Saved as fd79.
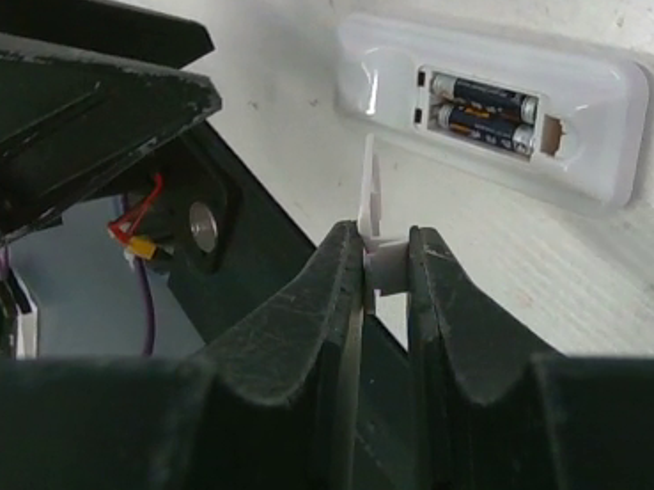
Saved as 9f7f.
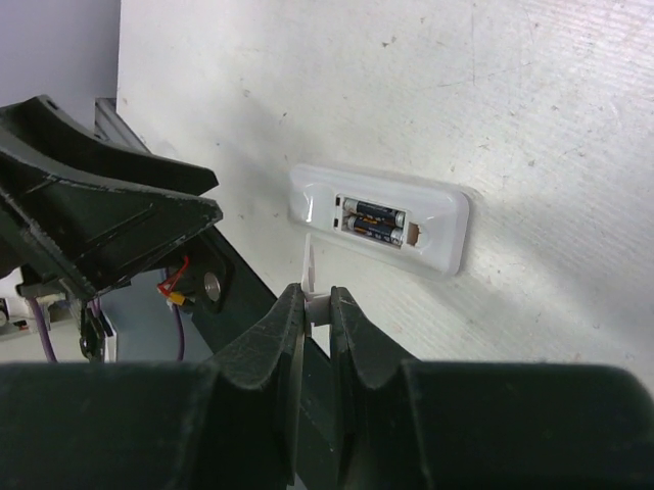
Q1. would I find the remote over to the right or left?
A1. Right

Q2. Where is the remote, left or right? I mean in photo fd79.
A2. Right

